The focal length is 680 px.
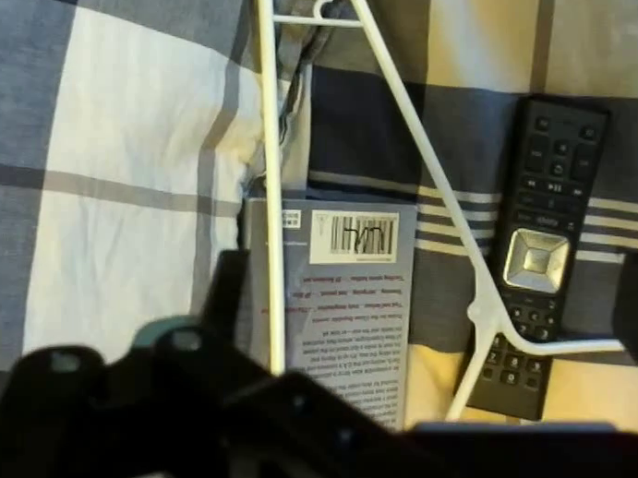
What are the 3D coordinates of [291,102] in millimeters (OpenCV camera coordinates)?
(-15, -74, 364)

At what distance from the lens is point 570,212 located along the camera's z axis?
0.392 m

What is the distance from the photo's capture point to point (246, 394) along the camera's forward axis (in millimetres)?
95

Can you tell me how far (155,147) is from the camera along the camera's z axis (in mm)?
298

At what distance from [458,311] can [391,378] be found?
0.187 ft

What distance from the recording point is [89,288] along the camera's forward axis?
10.96 inches

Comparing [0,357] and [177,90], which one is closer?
[0,357]

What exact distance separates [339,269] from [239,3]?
148 mm

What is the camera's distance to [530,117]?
1.276 feet

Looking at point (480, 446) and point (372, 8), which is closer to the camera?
point (480, 446)

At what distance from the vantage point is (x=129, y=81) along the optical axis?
28.8 centimetres

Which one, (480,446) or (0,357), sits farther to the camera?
(0,357)

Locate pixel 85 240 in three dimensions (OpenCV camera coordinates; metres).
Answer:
(-0.097, 0.000, 0.278)

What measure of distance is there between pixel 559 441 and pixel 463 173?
1.022 ft

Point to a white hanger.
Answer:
(487,317)

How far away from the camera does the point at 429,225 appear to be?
40.7cm

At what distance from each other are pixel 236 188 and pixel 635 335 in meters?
0.218

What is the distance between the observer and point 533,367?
405mm

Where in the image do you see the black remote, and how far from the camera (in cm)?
(536, 259), 39.6 cm
